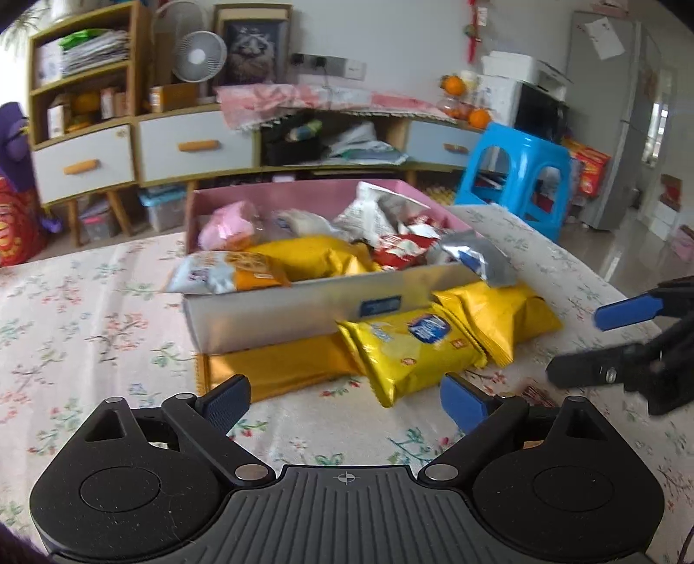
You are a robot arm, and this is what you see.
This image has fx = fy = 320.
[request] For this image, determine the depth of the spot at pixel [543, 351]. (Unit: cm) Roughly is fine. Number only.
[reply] 23
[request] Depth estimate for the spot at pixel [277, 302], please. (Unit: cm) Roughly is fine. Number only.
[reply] 19
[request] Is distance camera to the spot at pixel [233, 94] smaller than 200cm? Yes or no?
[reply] Yes
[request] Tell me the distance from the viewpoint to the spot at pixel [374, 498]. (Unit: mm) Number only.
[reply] 52
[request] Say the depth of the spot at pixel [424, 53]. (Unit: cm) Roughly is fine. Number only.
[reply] 110
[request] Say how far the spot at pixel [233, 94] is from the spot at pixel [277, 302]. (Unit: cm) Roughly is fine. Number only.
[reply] 93
